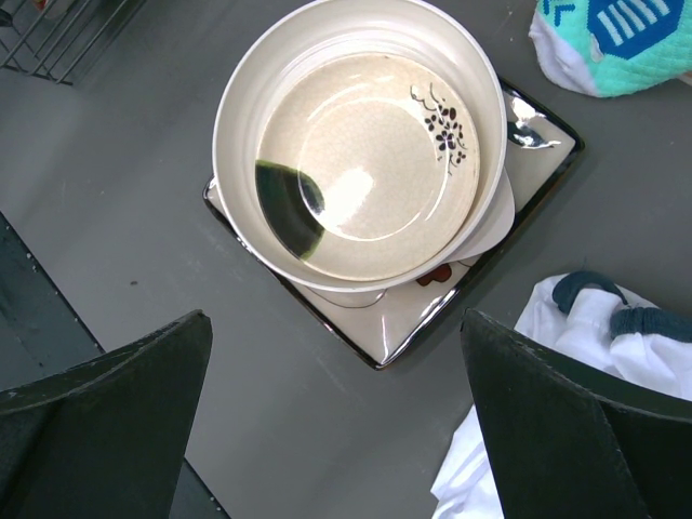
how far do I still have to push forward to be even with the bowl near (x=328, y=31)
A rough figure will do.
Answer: Approximately 230mm.
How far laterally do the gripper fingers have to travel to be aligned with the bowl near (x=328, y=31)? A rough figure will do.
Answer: 8mm left.
